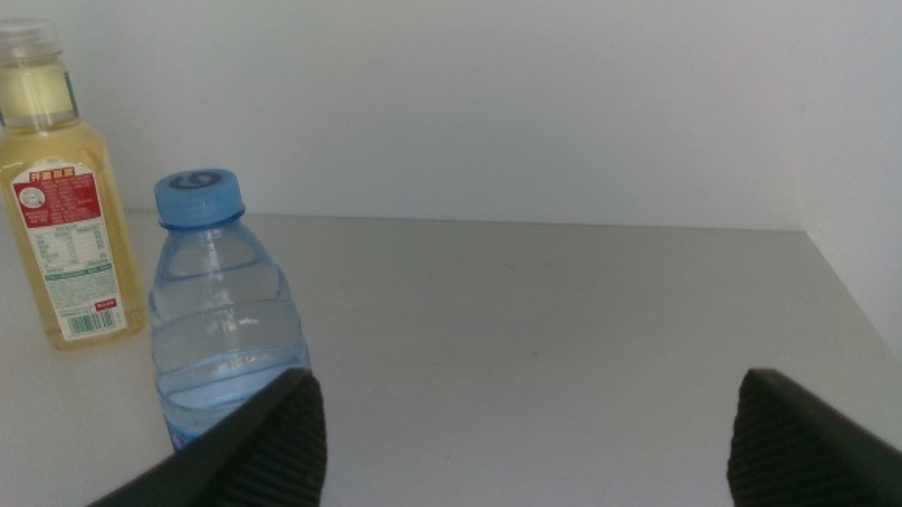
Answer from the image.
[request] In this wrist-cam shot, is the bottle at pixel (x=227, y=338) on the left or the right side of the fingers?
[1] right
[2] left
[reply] [2]
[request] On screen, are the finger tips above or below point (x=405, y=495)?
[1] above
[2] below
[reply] [1]
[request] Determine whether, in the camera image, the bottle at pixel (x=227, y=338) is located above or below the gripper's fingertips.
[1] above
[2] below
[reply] [1]
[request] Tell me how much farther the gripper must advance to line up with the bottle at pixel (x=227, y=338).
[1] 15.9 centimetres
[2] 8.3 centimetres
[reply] [1]
